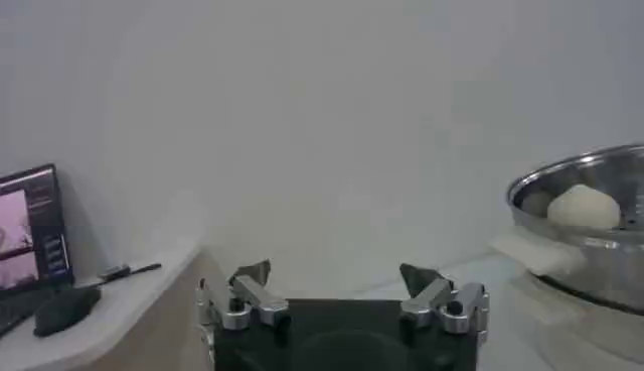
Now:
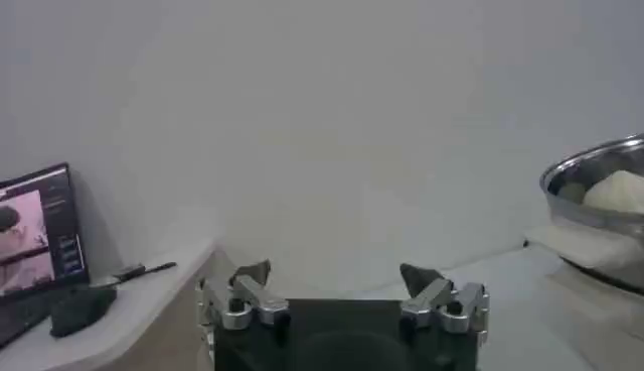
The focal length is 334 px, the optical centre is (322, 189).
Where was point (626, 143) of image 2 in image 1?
[583, 159]
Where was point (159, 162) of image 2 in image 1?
[146, 165]
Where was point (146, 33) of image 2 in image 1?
[135, 38]
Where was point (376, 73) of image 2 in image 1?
[360, 83]
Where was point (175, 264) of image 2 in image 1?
[160, 265]
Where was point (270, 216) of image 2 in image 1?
[255, 219]
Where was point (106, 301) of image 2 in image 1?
[90, 302]
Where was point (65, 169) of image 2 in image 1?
[52, 170]
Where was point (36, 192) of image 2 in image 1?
[21, 192]
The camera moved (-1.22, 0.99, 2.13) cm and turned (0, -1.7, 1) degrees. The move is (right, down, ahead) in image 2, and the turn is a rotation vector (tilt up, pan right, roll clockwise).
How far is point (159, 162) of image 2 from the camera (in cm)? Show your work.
Same point in image 1: (146, 165)
Lens distortion: small
With the camera's turn undone = (146, 165) rotated by (0, 1.7, -1) degrees = (158, 168)
Shift in y = 168 - 162 = 6 px, too small to triangulate
Depth ≈ 67.5 cm
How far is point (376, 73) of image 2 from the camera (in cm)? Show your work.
Same point in image 1: (360, 83)
Lens distortion: small
With the camera's turn undone = (360, 83) rotated by (0, 1.7, -1) degrees = (368, 82)
Shift in y = 82 - 73 = 9 px, too small to triangulate
Depth ≈ 63.6 cm
